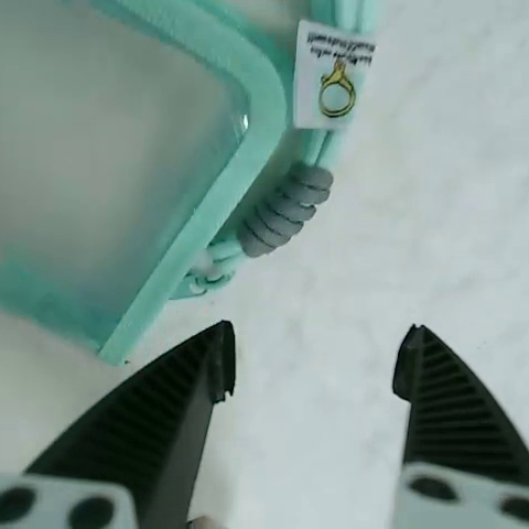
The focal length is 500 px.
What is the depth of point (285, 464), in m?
0.235
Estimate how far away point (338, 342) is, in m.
0.204
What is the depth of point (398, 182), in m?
0.174
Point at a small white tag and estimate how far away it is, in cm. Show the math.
Pixel: (334, 57)
Edges: (295, 73), (364, 79)
Size in pixels = sqrt((364 - 295)^2 + (79 - 73)^2) = 69 px
True size: about 2.1 cm
Distance = focal length * true size / size in pixels = 500 * 2.1 / 69 = 15.2 cm
